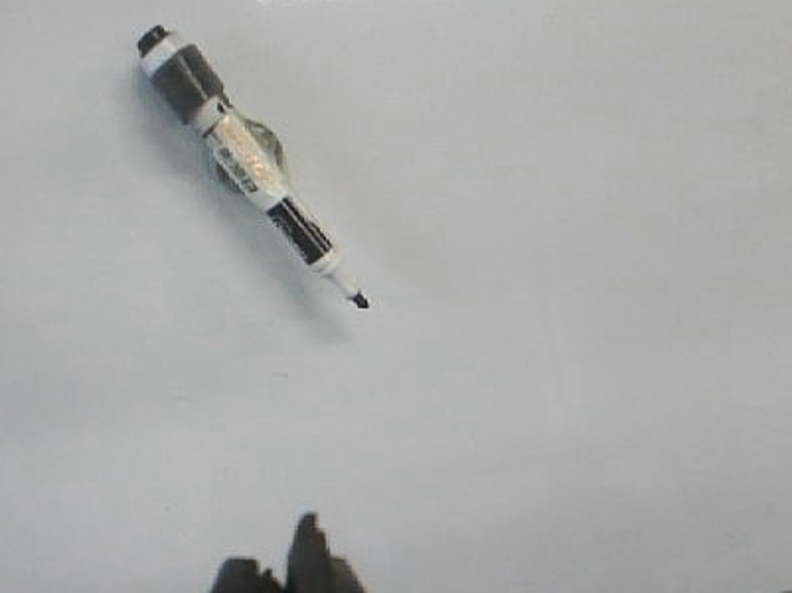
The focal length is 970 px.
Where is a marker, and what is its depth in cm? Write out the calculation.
Location: (176, 66)
Edge pixels: (149, 33), (350, 300)
Size in pixels = sqrt((350 - 149)^2 + (300 - 33)^2) = 334 px
Physical size: about 13.0 cm
Depth = focal length * physical size / size in pixels = 970 * 13.0 / 334 = 37.8 cm
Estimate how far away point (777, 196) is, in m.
0.430
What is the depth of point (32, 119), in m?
0.393
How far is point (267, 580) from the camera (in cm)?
12.1
